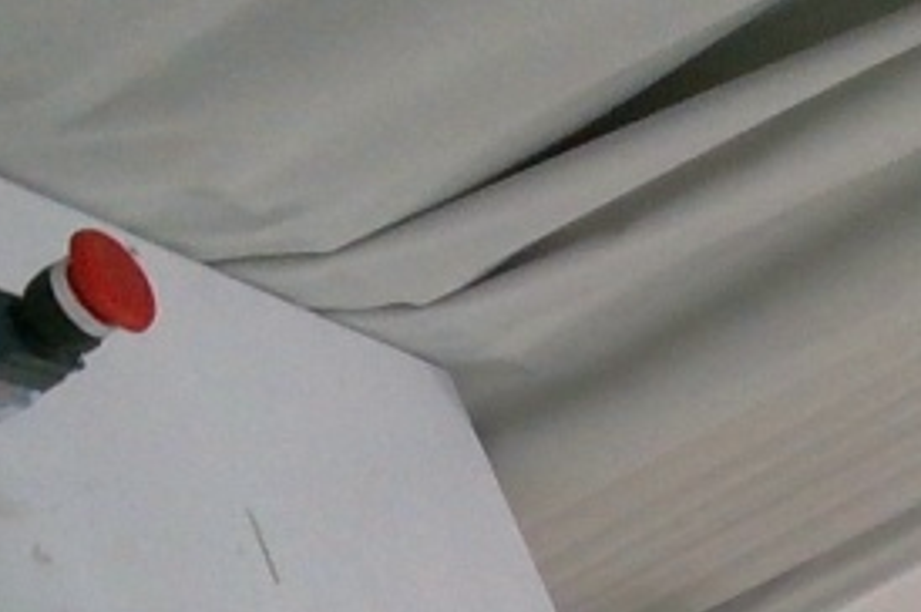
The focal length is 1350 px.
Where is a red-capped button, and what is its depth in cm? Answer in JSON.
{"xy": [112, 284], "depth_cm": 44.2}
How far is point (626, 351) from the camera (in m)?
1.039
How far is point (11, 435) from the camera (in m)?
0.484
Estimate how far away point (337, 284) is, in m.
0.764
